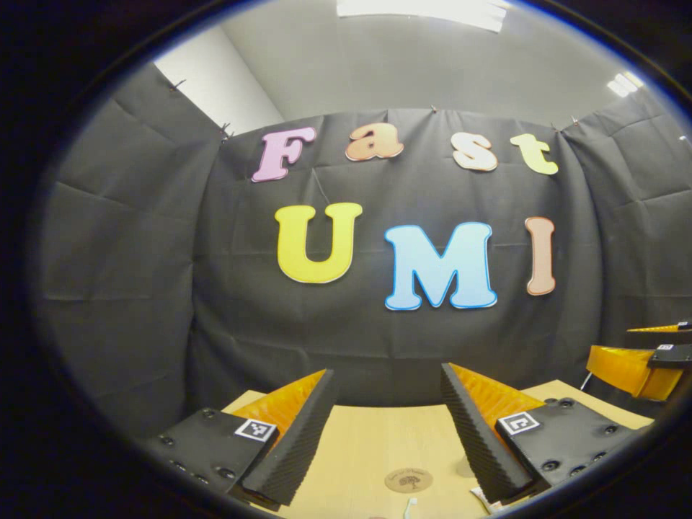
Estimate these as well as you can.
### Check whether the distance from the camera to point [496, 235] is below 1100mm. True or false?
true

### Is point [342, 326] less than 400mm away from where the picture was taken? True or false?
false

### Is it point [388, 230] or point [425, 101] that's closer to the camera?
point [388, 230]

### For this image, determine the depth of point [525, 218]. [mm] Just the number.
684

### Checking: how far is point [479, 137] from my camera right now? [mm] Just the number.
776

